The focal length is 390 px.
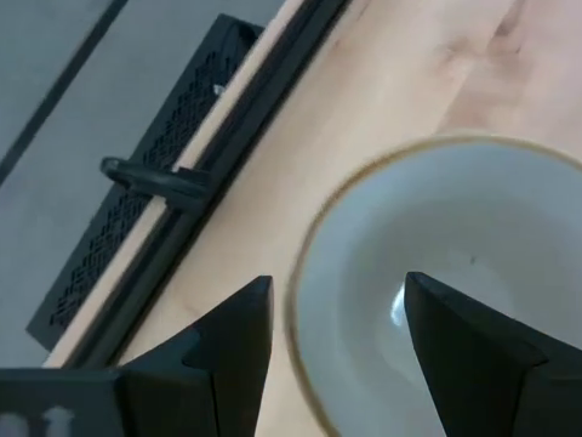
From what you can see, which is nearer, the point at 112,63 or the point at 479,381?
the point at 479,381

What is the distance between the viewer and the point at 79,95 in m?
1.513

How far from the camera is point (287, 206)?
24.1 centimetres

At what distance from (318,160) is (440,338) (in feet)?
0.567

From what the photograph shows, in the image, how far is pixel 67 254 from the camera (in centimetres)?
132.9

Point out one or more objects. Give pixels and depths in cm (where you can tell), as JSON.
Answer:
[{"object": "mug", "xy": [480, 231]}, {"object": "dark rail", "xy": [229, 148], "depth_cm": 24.8}]

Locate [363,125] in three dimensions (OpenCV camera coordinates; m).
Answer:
(0.045, -0.057, 0.242)

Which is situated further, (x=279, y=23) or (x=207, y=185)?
(x=279, y=23)

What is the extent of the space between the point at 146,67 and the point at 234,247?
4.700 feet

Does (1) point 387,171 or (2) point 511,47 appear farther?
(2) point 511,47

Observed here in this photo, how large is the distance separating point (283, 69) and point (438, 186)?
6.66 inches

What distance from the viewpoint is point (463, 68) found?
235 mm

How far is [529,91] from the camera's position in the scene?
0.725ft

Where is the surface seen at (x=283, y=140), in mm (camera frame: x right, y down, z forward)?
(-5, -50, 254)

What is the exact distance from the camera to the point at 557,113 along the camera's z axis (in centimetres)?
21.4

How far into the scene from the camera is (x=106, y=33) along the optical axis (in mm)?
1562

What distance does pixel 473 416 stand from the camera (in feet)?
0.232
